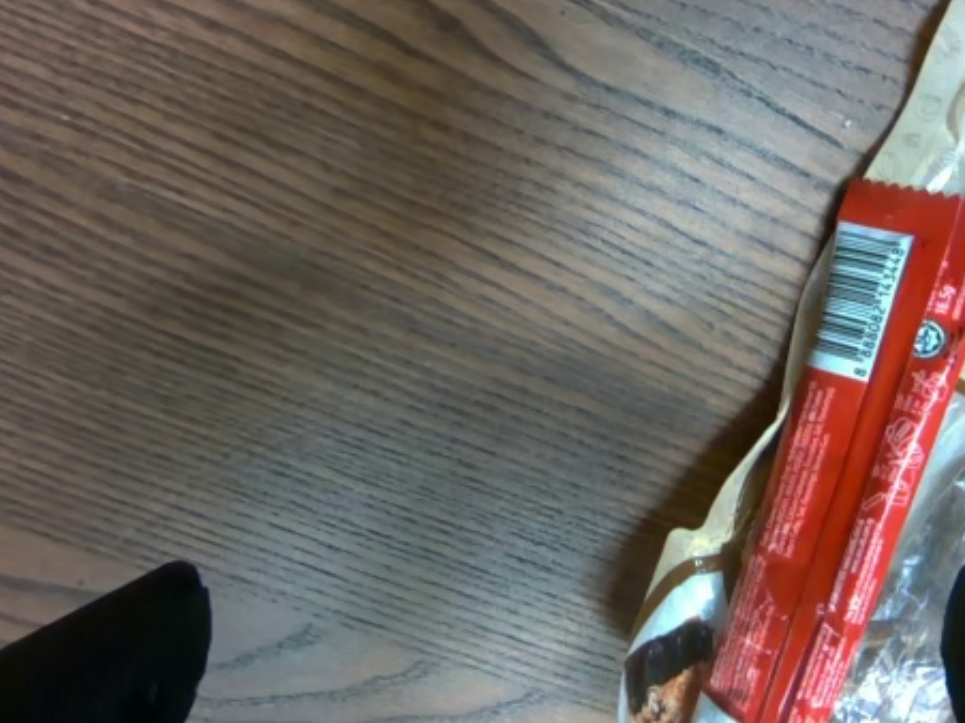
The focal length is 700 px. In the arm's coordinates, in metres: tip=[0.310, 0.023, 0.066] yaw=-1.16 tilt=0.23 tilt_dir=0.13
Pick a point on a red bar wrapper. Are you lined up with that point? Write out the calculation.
Red bar wrapper: pixel (899, 225)
Where the gripper would land: (543, 423)
Offset right in the image ≈ 0.074 m
Offset up in the image ≈ 0.048 m
Image right, in the arm's axes = (cos(yaw), sin(yaw)) = (cos(-1.16), sin(-1.16)) = (0.399, -0.917)
Image up, in the arm's axes = (-sin(yaw), cos(yaw)) = (0.917, 0.399)
Move = offset right · image right + offset up · image up = 0.074 · (0.399, -0.917) + 0.048 · (0.917, 0.399) = (0.074, -0.049) m
New position = tip + move = (0.310, 0.023) + (0.074, -0.049) = (0.384, -0.026) m
Distance to move = √(0.074² + (-0.049)²) = 0.089 m
Lined up (within 0.02 m)? 0.089 ≥ 0.02, so no
